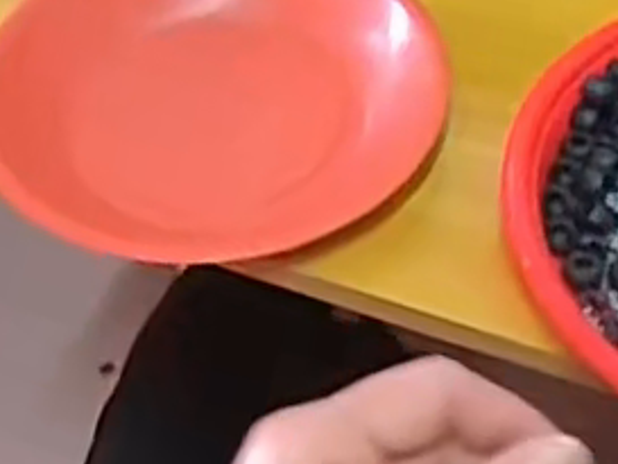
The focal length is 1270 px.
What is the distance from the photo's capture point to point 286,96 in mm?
537

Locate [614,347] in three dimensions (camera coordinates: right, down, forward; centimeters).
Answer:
(10.8, 4.1, 44.8)

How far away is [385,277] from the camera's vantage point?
52.1 cm

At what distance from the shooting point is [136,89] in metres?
0.537

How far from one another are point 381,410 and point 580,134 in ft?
0.792

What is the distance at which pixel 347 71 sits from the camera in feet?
1.760

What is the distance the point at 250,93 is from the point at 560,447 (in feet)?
0.896

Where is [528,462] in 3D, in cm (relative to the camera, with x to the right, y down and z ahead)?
(5.2, 5.5, 30.2)

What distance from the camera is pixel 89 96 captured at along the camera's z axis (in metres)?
0.534

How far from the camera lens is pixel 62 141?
52.1cm

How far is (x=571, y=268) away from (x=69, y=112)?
21.4cm

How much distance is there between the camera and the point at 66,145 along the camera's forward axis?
1.706 feet

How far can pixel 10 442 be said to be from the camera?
1.203 metres

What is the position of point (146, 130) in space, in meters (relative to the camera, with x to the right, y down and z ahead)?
(-0.067, -0.042, 0.530)

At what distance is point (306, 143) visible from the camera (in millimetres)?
531
